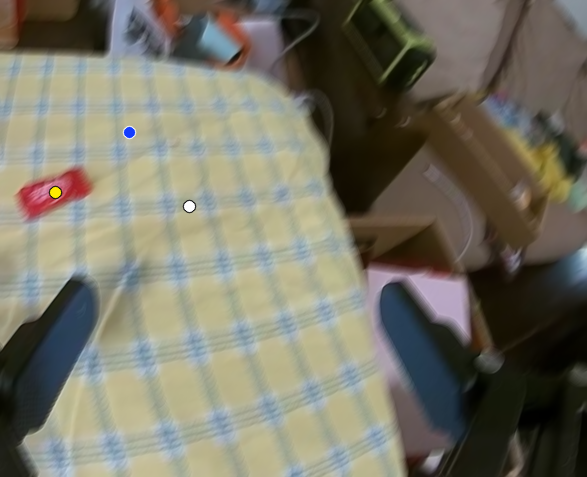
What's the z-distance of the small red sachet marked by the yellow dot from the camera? Estimated at 19.4 cm.
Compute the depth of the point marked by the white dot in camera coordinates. The depth is 23.8 cm.
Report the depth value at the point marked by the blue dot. It's 24.3 cm away.
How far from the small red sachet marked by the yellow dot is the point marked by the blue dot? Around 7.6 cm, point to point.
